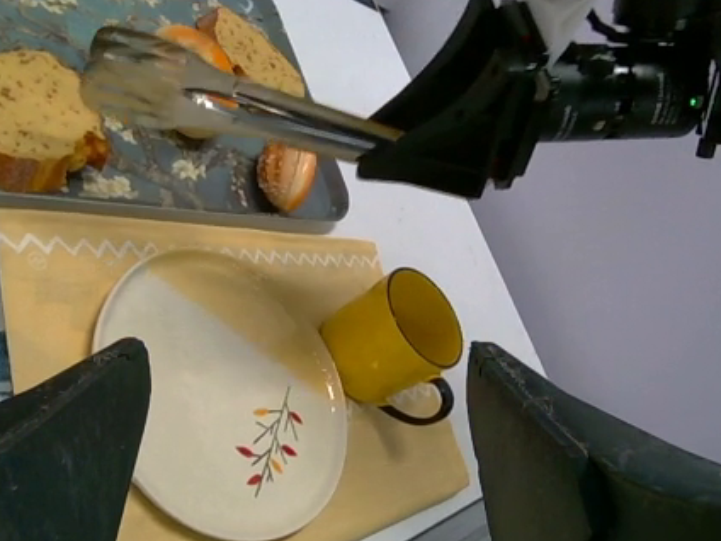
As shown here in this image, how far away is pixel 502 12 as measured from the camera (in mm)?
381

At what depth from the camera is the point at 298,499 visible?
1.465 ft

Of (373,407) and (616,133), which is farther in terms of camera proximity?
(373,407)

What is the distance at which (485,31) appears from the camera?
0.391m

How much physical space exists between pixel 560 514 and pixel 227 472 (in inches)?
14.05

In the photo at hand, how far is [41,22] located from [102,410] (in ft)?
1.483

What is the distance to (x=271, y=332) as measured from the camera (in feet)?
1.654

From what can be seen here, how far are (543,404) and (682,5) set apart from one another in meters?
0.343

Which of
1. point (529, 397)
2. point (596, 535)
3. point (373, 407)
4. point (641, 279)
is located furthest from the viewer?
point (641, 279)

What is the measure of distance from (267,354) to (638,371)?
54.1 cm

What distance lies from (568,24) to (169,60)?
0.205 metres

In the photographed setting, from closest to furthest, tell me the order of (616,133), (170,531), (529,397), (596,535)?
(596,535)
(529,397)
(170,531)
(616,133)

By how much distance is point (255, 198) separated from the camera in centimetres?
56.9

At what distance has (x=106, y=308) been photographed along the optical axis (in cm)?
40.0

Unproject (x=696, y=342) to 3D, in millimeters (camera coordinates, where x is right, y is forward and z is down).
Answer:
(394, 797, 85)

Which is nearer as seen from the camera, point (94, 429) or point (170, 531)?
point (94, 429)

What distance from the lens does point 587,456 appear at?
83mm

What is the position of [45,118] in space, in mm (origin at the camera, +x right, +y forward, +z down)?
(-195, 404, -94)

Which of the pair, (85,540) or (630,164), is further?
(630,164)

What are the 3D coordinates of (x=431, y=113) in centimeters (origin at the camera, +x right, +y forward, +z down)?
(4.4, 42.6, -9.9)

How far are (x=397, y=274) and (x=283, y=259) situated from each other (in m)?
0.100

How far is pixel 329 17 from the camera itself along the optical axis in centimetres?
85.1

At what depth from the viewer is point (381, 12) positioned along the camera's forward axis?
105.4cm
